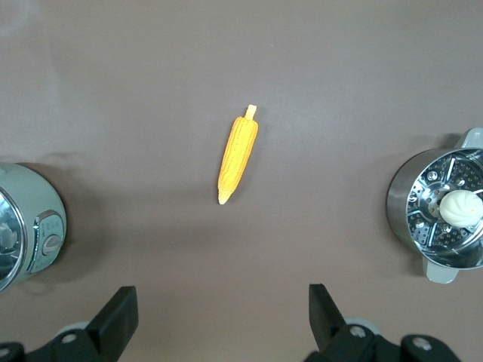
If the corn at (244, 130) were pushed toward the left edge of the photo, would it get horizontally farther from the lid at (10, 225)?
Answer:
No
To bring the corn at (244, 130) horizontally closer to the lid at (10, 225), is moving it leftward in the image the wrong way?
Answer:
No
